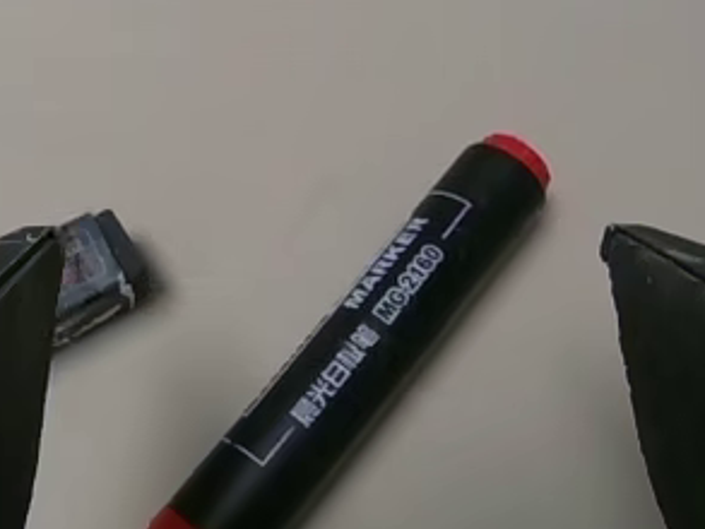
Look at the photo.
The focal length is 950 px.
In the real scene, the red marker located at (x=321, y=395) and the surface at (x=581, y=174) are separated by 70 millimetres, point to point.
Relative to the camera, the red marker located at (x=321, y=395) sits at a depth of 157 millimetres.
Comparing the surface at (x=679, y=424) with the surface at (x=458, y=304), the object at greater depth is the surface at (x=458, y=304).
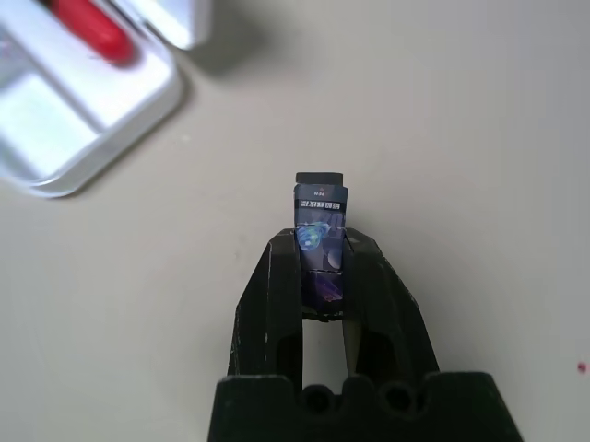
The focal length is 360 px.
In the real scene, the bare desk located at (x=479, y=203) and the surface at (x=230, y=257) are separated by 117 millimetres, point to point.
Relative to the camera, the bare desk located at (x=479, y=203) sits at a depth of 169 millimetres.
